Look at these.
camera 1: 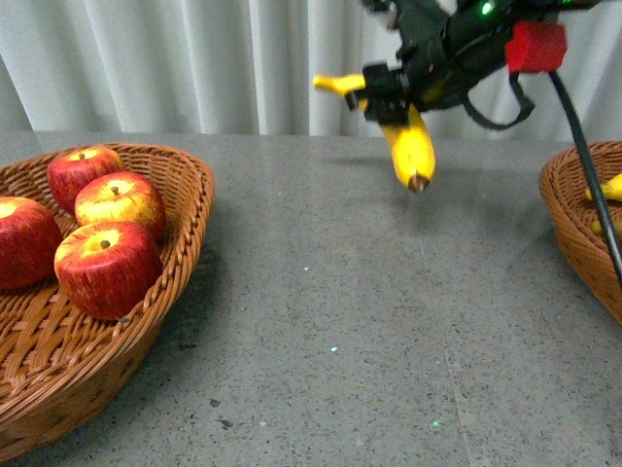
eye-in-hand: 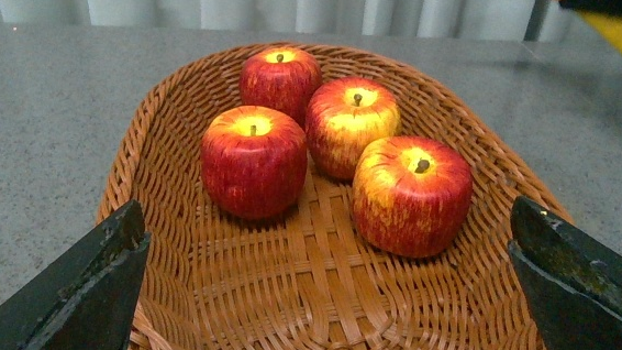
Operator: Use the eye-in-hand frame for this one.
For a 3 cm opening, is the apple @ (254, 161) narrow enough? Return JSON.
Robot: {"estimate": false}
